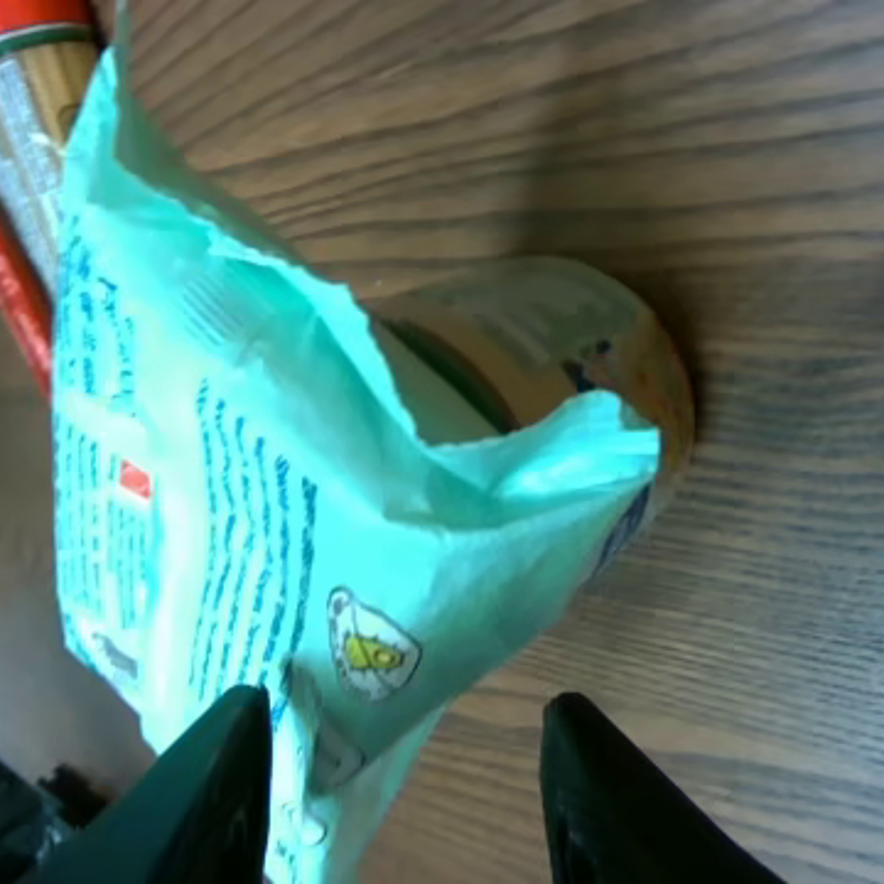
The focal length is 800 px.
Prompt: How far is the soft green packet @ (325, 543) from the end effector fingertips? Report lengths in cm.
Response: 3.0 cm.

